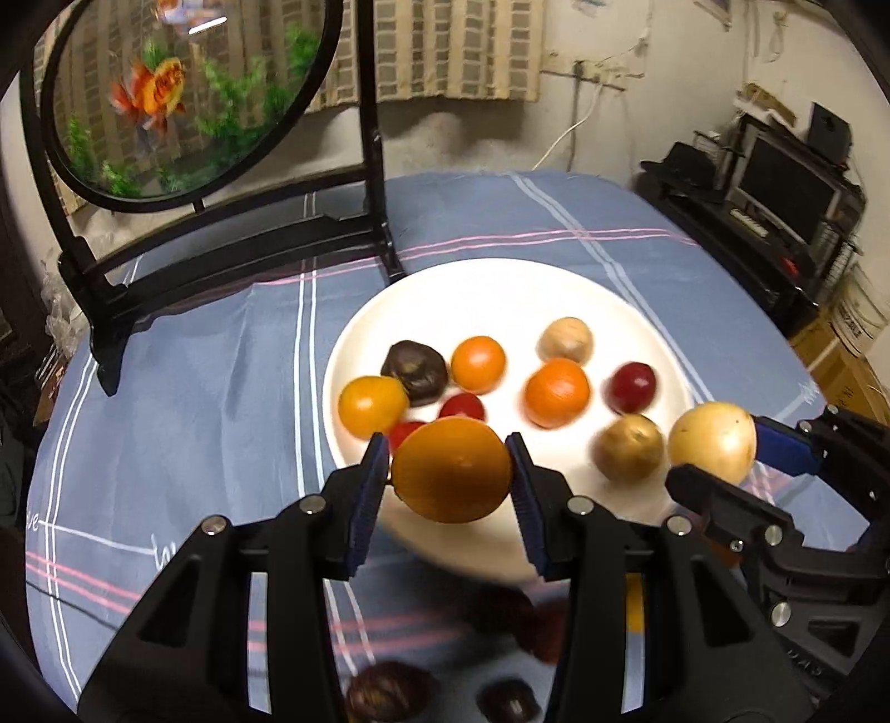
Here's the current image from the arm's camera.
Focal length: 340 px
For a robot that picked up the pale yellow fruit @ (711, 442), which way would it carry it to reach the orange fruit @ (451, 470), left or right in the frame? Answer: Left.
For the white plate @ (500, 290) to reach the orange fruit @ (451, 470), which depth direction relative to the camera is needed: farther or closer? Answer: Closer.
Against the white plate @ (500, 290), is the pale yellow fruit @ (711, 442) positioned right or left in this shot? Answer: Right.
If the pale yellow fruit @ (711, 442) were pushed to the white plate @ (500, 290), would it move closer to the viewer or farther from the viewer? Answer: Farther.
